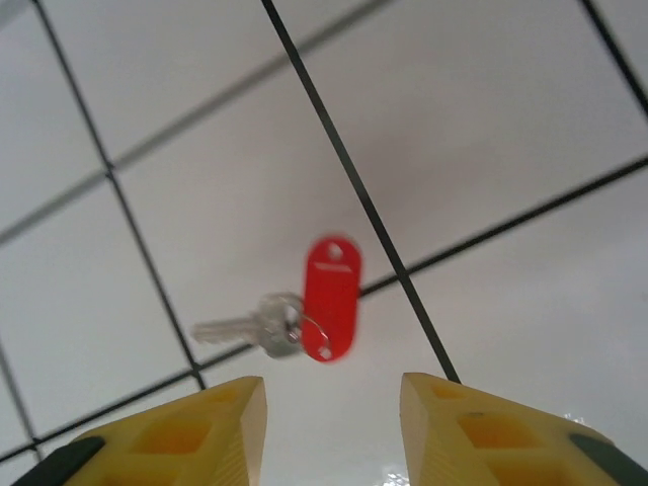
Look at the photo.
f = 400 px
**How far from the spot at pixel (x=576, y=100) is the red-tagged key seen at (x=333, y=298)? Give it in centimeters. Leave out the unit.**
11.3

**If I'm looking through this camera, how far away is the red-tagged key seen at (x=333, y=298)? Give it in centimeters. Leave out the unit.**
15.7

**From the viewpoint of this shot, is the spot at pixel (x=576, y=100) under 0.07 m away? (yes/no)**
no

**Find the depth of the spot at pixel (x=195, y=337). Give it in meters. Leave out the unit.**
0.175

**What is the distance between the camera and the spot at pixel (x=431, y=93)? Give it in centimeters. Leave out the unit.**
15.1

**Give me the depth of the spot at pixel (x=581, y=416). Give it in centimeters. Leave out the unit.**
14.1

